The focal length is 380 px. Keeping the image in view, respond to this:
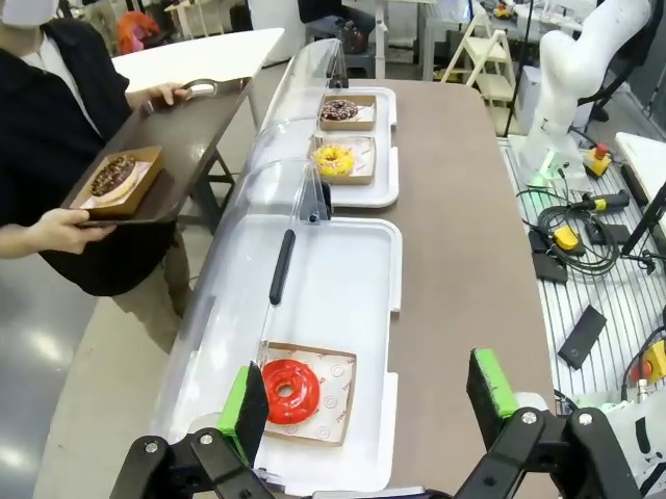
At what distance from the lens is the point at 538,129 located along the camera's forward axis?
879 mm

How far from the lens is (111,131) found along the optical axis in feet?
1.969

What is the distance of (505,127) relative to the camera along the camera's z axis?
6.688ft

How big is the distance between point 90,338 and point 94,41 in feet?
4.878

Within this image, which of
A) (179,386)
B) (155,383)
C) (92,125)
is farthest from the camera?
(155,383)

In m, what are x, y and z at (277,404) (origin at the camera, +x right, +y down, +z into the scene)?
(-0.071, 0.195, 0.460)

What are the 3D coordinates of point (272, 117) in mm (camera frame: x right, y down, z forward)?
(-112, -254, 665)

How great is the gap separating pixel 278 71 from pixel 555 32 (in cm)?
292.3

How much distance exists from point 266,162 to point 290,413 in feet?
1.239

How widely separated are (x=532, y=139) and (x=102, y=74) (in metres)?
1.058

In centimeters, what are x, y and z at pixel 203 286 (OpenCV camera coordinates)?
(-16.6, 4.1, 46.6)

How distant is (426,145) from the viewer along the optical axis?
828mm

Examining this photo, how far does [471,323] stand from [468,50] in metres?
1.755

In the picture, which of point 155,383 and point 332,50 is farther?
point 155,383

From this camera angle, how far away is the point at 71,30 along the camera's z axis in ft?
1.564

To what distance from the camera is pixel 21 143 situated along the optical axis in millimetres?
430

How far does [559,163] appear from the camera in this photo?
35.20 inches

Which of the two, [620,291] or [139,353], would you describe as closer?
[620,291]

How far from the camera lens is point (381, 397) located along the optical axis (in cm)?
48.3

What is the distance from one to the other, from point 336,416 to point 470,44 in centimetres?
193.2

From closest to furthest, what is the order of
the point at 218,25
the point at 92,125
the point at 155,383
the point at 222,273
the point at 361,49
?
the point at 222,273
the point at 92,125
the point at 155,383
the point at 361,49
the point at 218,25

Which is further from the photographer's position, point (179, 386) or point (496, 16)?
point (496, 16)

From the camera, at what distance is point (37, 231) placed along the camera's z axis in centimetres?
43.0
